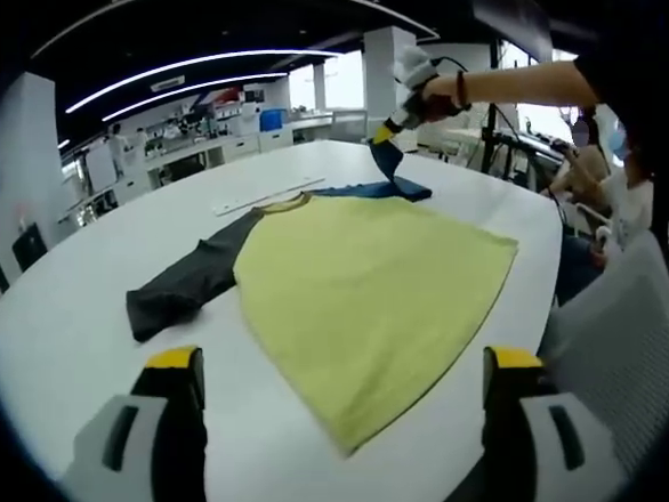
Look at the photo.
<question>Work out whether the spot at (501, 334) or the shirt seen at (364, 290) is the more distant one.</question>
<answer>The shirt seen at (364, 290).</answer>
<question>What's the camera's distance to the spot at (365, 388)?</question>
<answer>173 millimetres.</answer>
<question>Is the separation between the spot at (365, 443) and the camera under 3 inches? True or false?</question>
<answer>False.</answer>
